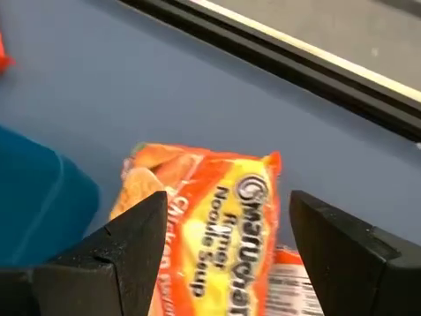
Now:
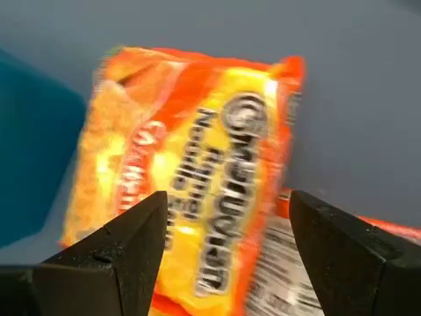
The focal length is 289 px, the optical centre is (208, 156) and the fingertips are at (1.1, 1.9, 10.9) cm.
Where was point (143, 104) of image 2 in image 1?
[171, 185]
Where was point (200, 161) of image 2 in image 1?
[221, 223]
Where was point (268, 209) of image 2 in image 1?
[271, 256]
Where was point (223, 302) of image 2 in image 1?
out of view
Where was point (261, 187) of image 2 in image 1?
[266, 238]
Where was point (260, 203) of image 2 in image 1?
[267, 250]
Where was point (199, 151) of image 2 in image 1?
[219, 216]
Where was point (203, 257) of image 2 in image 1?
[230, 298]
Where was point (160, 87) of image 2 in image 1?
[184, 172]
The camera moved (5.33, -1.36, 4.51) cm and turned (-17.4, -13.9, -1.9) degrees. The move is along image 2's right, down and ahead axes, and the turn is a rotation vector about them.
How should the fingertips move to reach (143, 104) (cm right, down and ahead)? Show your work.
In image 1: (171, 185)
Lens distortion: small
Corrected for the turn = (171, 185) rotated by (17.4, 13.9, 1.9) degrees = (243, 96)
Shift in x = 243 - 143 = 100 px
Pixels from centre = 243 - 208 = 35 px
Depth = (focal length * move right - pixels from centre * move ahead) / shift = (289 * 5.33 - 35 * 4.51) / 100 = (1540.37 - 157.85) / 100 = 1382.52 / 100 = 13.8 cm
Right of the camera = (x - centre x) * depth / focal length = (143 - 208) * 13.8 / 289 = -3.1 cm
Down from the camera = (y - centre y) * depth / focal length = (104 - 156) * 13.8 / 289 = -2.5 cm
Offset = (right, down, depth) - fingertips = (-3.1, -2.5, 13.8) - (1.1, 1.9, 10.9) = (-4.2, -4.4, 2.9) cm
Is that point where the fingertips would close? no
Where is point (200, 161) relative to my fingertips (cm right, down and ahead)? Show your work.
In image 1: (221, 223)
Lens distortion: small
Corrected for the turn = (221, 223) rotated by (17.4, 13.9, 1.9) degrees = (292, 136)
Shift in x = 292 - 200 = 92 px
Pixels from centre = 292 - 208 = 84 px
Depth = (focal length * move right - pixels from centre * move ahead) / shift = (289 * 5.33 - 84 * 4.51) / 92 = (1540.37 - 378.84) / 92 = 1161.53 / 92 = 12.6 cm
Right of the camera = (x - centre x) * depth / focal length = (200 - 208) * 12.6 / 289 = -0.3 cm
Down from the camera = (y - centre y) * depth / focal length = (161 - 156) * 12.6 / 289 = 0.2 cm
Offset = (right, down, depth) - fingertips = (-0.3, 0.2, 12.6) - (1.1, 1.9, 10.9) = (-1.4, -1.7, 1.7) cm
Is that point where the fingertips would close? no
